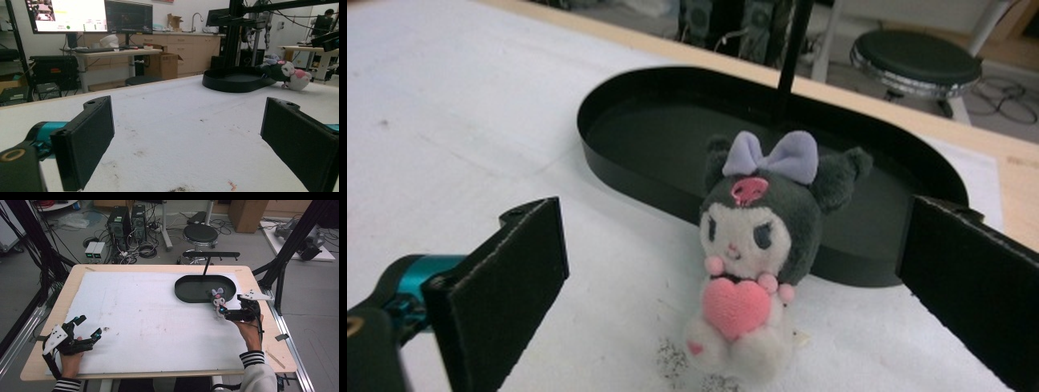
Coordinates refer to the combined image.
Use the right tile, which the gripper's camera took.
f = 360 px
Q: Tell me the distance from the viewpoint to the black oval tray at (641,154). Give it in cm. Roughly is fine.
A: 29 cm
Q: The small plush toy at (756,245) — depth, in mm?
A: 160 mm
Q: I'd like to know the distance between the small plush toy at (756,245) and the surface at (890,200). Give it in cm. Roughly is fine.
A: 16 cm
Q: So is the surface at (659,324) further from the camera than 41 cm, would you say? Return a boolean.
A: false
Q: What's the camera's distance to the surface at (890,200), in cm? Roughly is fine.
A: 27 cm
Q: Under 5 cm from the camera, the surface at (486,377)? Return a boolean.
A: false
